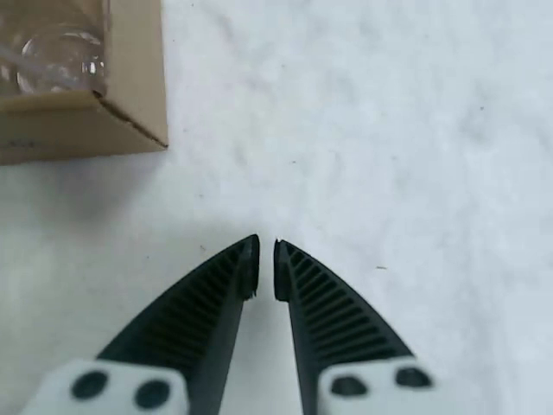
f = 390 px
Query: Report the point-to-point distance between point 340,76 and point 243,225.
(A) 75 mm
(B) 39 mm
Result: A
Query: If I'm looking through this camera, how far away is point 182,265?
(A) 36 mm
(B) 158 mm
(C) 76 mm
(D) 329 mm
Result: B
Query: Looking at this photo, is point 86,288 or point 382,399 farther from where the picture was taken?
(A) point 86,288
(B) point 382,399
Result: A
